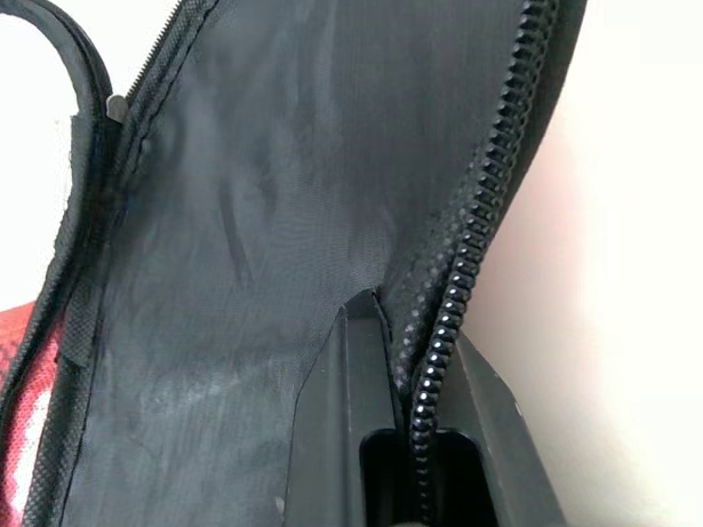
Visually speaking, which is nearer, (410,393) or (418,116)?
(410,393)

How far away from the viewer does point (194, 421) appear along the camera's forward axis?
0.105m

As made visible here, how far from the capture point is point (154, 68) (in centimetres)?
14.7

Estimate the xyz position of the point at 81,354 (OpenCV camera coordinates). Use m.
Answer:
(-0.075, 0.025, 0.123)

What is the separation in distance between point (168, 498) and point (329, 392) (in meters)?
0.065

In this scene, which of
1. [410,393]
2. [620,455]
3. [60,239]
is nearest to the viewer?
[410,393]

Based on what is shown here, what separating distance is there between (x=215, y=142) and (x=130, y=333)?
0.059m

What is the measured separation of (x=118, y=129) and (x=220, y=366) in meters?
0.085

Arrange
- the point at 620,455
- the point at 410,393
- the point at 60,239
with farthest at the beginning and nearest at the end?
the point at 60,239 → the point at 620,455 → the point at 410,393

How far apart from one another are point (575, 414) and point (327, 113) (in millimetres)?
93

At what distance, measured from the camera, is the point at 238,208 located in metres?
0.120

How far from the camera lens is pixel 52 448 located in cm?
11.6

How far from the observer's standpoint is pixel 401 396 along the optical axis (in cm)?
6.6

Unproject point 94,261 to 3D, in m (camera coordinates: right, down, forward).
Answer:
(-0.076, -0.001, 0.131)

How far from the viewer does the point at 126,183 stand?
135 mm

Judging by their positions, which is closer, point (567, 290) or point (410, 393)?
point (410, 393)

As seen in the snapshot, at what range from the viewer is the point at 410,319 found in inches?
2.75

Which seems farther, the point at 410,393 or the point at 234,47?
the point at 234,47

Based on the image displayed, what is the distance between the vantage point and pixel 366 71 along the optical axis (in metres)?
0.117

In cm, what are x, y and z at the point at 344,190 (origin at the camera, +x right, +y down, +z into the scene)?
(-0.2, -1.8, 11.0)

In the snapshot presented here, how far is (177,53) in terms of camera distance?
0.484 ft

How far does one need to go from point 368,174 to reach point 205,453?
0.075m
